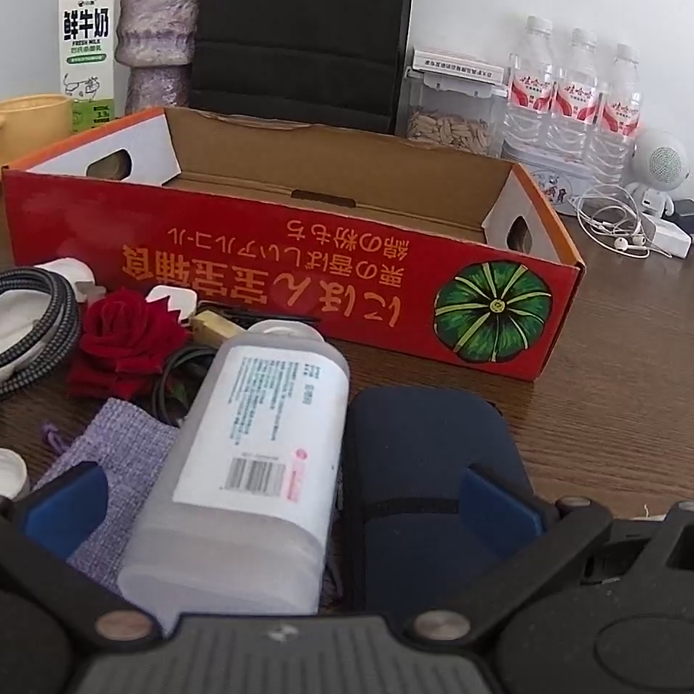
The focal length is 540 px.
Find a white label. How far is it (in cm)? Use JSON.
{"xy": [266, 452], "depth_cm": 12.1}
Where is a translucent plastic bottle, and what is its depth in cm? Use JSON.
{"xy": [613, 137], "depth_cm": 55.9}
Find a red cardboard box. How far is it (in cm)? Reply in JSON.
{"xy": [415, 249], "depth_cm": 24.7}
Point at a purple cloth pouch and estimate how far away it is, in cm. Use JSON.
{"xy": [124, 439], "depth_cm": 18.6}
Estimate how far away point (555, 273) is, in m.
0.235
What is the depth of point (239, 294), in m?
0.287
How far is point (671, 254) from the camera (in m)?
0.508
